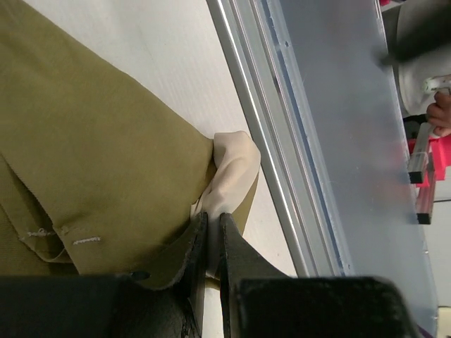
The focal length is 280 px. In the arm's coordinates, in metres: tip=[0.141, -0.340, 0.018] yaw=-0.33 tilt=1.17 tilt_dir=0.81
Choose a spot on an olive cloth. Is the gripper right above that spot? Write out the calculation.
Olive cloth: pixel (91, 155)
Spot straight below the gripper: (214, 216)
Offset right in the image ≈ -0.063 m
Offset up in the image ≈ 0.025 m
Image right, in the arm's axes = (cos(yaw), sin(yaw)) = (cos(-0.33), sin(-0.33)) = (0.946, -0.324)
Image up, in the arm's axes = (-sin(yaw), cos(yaw)) = (0.324, 0.946)
Move = offset right · image right + offset up · image up = -0.063 · (0.946, -0.324) + 0.025 · (0.324, 0.946) = (-0.051, 0.044) m
New position = tip + move = (0.141, -0.340) + (-0.051, 0.044) = (0.090, -0.296) m
Distance to move = √((-0.051)² + 0.044²) = 0.067 m
Lined up (within 0.02 m)? 0.067 ≥ 0.02, so no
